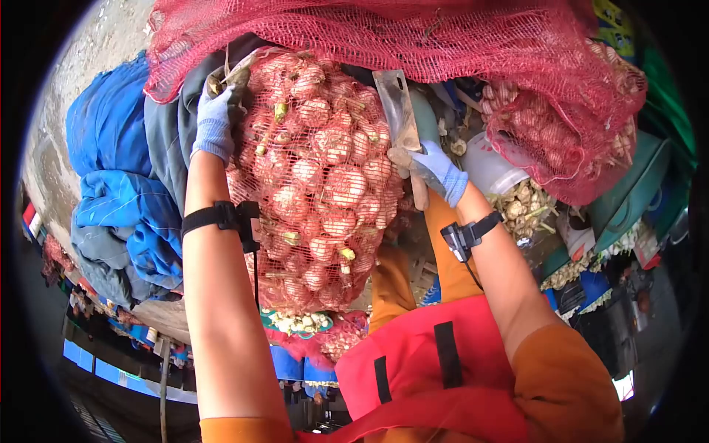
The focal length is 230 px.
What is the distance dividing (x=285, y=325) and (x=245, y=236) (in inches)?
46.51

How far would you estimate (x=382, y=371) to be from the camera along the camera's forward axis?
356mm

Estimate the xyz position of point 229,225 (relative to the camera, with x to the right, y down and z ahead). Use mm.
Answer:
(-150, 2, 227)

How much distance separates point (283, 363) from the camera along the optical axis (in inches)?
90.25

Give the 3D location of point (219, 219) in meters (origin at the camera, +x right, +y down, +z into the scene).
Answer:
(-0.157, -0.005, 0.216)

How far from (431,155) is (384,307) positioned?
44.3 cm

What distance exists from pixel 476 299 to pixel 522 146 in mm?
342

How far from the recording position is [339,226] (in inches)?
12.65

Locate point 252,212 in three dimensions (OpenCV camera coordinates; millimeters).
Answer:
(-148, -15, 282)

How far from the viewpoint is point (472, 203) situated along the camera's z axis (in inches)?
12.01

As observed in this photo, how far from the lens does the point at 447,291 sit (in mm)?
440

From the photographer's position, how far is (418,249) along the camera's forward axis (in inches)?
41.22

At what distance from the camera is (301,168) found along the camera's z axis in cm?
28.0

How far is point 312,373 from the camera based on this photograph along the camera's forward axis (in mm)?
2209

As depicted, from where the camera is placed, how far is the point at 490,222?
294 millimetres

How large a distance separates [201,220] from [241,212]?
0.239 ft
